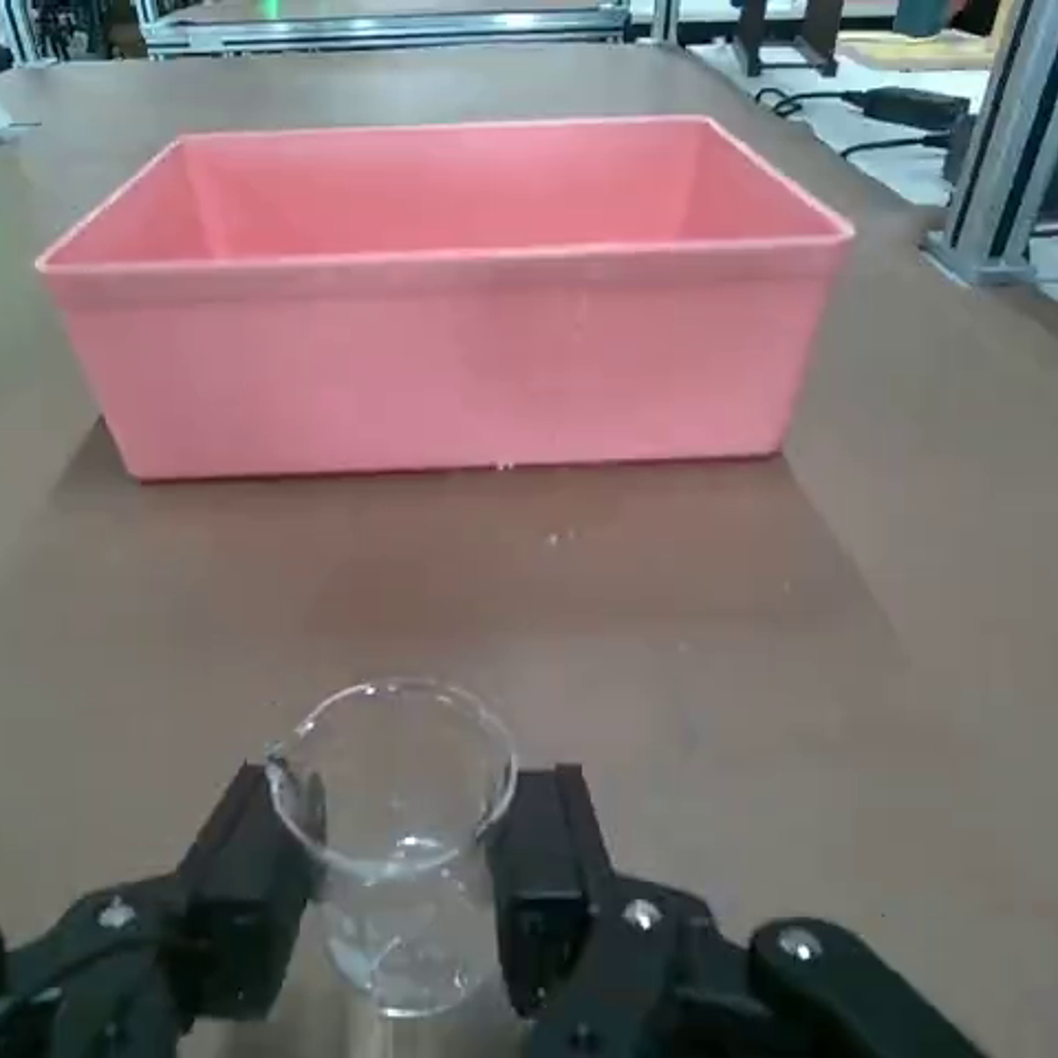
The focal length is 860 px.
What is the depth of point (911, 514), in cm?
35.4
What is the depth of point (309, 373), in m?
0.35
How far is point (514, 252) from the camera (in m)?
0.32
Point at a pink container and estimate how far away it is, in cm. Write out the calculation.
Location: (448, 285)
Opposite edges: (62, 311), (833, 281)
Size in the image = sqrt((833 - 62)^2 + (311 - 281)^2) = 772 px
True size ≈ 30.1 cm
Depth = focal length * true size / size in the image = 860 * 30.1 / 772 = 33.5 cm
